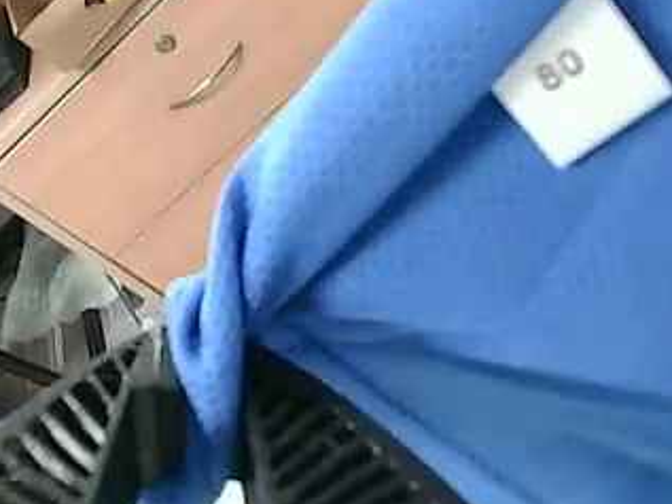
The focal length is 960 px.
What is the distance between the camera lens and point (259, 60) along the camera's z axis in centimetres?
96.5

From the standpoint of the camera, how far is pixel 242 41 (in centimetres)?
94.5

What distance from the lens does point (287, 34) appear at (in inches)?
37.79

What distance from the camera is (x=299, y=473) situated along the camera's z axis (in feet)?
0.343

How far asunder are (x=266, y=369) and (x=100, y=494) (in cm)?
2.9

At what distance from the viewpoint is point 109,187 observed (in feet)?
3.289

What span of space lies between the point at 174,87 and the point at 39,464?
88.0 cm

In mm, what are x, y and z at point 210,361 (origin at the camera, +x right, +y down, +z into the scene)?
(-16, 14, 122)

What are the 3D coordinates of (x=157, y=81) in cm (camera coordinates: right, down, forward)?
(-17.6, -16.9, 93.8)

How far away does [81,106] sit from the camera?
92.5 cm

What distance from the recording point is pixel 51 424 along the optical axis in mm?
108

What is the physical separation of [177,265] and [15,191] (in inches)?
8.49

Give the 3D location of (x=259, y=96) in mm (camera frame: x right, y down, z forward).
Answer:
(-78, -161, 989)

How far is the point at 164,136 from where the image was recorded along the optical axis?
3.221 feet

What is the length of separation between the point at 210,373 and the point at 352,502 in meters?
0.030

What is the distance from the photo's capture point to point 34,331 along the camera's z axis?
1.651 m
